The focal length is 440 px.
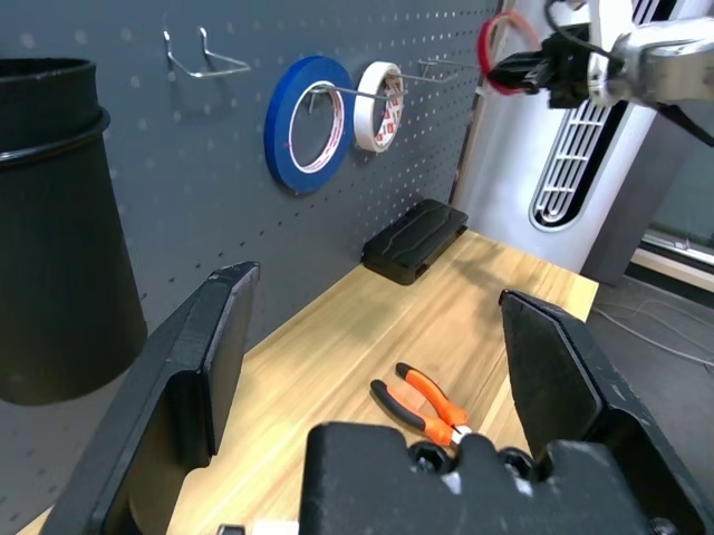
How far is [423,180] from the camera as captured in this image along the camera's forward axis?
0.687 metres

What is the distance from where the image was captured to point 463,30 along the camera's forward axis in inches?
24.10

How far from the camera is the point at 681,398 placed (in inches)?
50.87

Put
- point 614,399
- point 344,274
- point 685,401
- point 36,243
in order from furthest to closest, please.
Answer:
point 685,401
point 344,274
point 36,243
point 614,399

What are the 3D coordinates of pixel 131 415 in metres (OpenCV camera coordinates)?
(-0.034, 0.022, 0.068)

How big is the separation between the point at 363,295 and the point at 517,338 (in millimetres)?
452

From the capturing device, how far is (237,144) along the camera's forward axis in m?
0.338

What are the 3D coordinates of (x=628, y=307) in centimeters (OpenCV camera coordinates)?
(104.5, 13.3, 164.3)

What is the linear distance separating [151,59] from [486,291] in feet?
1.564

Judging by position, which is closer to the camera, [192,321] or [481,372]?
[192,321]

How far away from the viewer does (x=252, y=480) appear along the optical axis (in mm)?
358

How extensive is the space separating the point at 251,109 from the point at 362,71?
0.153m

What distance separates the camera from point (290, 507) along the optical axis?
34.2 centimetres

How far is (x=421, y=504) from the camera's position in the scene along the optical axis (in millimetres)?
55

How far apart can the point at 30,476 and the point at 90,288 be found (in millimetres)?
223

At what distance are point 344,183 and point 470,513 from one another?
0.454 metres

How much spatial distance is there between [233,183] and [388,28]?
0.246m

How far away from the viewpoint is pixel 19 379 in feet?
0.561

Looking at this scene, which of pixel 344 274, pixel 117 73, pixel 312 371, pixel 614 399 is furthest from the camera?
pixel 344 274

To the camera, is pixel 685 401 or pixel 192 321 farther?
pixel 685 401

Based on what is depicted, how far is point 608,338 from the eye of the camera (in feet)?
4.874

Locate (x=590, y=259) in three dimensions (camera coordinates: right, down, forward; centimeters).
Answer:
(93.7, -5.1, 171.3)

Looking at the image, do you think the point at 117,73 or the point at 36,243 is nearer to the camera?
the point at 36,243
